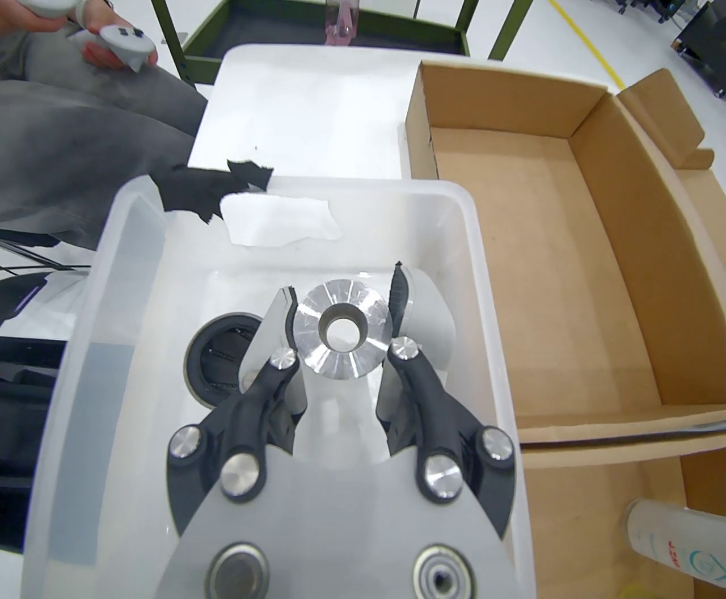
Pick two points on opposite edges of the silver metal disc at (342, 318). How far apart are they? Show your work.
Real size ≈ 4.1 cm
Edge pixels: (342, 279), (342, 379)
Size in pixels = 379 − 279 = 100 px
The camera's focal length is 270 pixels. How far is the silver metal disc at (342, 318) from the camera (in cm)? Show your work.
Distance = focal length × real size / size in pixels = 270 × 4.1 / 100 = 11.1 cm
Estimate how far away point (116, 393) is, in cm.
13.7
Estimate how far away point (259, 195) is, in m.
0.16
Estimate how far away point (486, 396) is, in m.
0.12
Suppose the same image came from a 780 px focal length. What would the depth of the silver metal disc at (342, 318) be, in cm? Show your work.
Distance = focal length × real size / size in pixels = 780 × 4.1 / 100 = 32.0 cm
